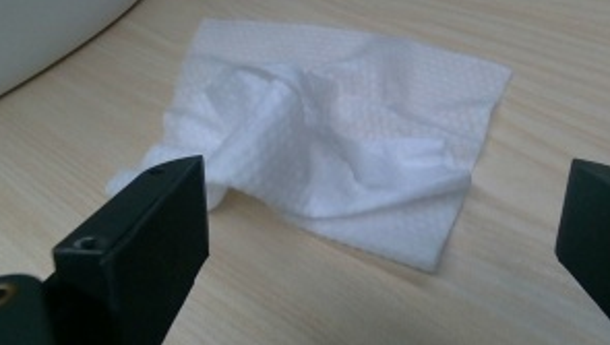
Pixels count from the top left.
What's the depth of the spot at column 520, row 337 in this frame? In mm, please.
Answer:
about 130mm
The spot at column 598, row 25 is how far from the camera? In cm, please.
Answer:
about 18.6cm
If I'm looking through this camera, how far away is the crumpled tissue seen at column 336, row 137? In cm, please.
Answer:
about 16.4cm
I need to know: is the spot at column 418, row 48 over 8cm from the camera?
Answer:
yep
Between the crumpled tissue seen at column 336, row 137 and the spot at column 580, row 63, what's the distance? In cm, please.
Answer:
about 10.9cm
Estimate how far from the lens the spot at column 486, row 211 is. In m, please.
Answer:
about 0.151m
